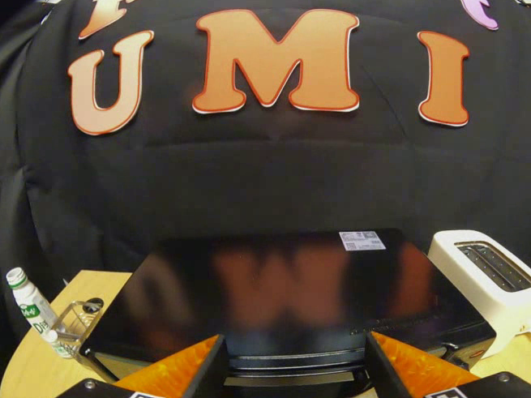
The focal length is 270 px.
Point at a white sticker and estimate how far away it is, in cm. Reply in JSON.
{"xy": [362, 239], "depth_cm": 29.3}
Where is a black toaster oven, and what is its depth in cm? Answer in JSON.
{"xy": [285, 295], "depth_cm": 20.3}
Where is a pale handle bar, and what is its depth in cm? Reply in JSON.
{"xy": [293, 376], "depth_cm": 13.3}
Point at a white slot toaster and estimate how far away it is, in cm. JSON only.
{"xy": [488, 277], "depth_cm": 25.6}
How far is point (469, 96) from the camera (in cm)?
46.6
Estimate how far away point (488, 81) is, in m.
0.445
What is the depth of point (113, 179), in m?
0.548
